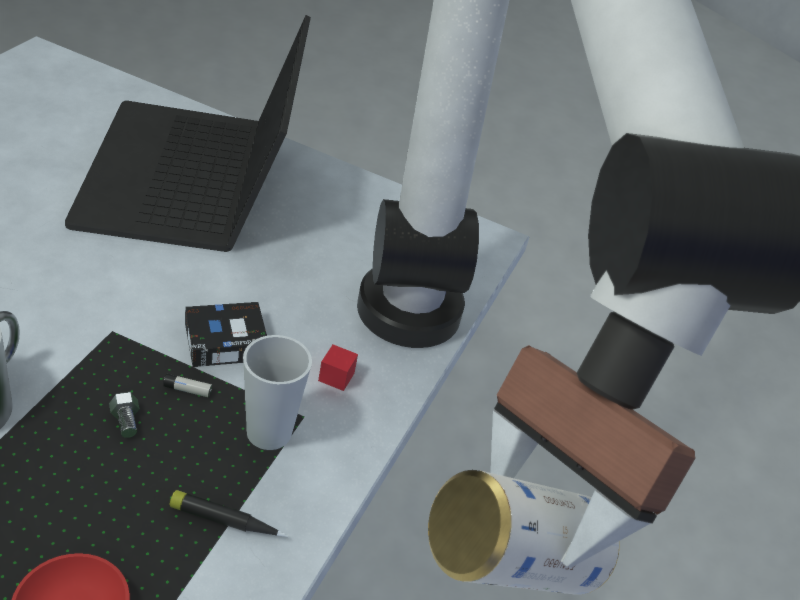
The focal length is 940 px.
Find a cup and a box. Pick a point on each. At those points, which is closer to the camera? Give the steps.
Cup: pixel (270, 397), depth ≈ 91.2 cm
Box: pixel (222, 332), depth ≈ 105.3 cm
Compare the depths: 91.2 < 105.3
Closer: cup
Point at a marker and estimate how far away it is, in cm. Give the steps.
Position in the image: (220, 514)
Edges: (171, 497), (287, 536)
Apparent span = sqrt((287 - 171)^2 + (536 - 497)^2) = 122 px
Physical span ≈ 11.6 cm
Depth = focal length * physical span / apparent span = 940 * 11.6 / 122 = 89.4 cm
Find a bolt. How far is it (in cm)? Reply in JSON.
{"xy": [125, 412], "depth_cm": 95.7}
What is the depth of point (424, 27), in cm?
361.8
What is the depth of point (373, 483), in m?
0.968
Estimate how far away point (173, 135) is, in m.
1.355
